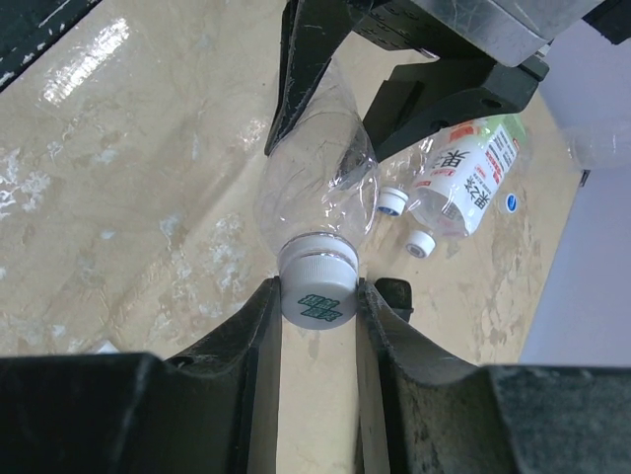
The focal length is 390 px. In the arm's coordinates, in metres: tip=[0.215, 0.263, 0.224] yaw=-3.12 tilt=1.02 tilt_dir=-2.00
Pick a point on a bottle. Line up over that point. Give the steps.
Bottle: at (314, 207)
Where the gripper would land: (175, 263)
Offset right in the image ≈ 0.004 m
Offset up in the image ≈ 0.032 m
Image right, in the arm's axes = (cos(yaw), sin(yaw)) = (cos(-3.12), sin(-3.12)) = (-1.000, -0.022)
Image up, in the arm's axes = (-sin(yaw), cos(yaw)) = (0.022, -1.000)
Move = offset right × image right + offset up × image up = 0.004 × (-1.000, -0.022) + 0.032 × (0.022, -1.000) = (-0.003, -0.032) m
Target = tip + move = (0.215, 0.263) + (-0.003, -0.032) = (0.212, 0.231) m
Length of the move = √((-0.003)² + (-0.032)²) = 0.032 m
Already lined up (within 0.02 m)? 0.032 ≥ 0.02, so no
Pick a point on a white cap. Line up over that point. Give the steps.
White cap: at (318, 264)
Where the gripper would land: (175, 263)
Offset right in the image ≈ -0.006 m (measured parallel to the ground, though from here the point appears right of the landing spot)
Offset up in the image ≈ 0.010 m
Image right, in the arm's axes = (cos(yaw), sin(yaw)) = (cos(-3.12), sin(-3.12)) = (-1.000, -0.022)
Image up, in the arm's axes = (-sin(yaw), cos(yaw)) = (0.022, -1.000)
Move = offset right × image right + offset up × image up = -0.006 × (-1.000, -0.022) + 0.010 × (0.022, -1.000) = (0.006, -0.010) m
Target = tip + move = (0.215, 0.263) + (0.006, -0.010) = (0.221, 0.253) m
Length of the move = √(0.006² + (-0.010)²) = 0.012 m
Already lined up (within 0.02 m)? 0.012 < 0.02, so yes
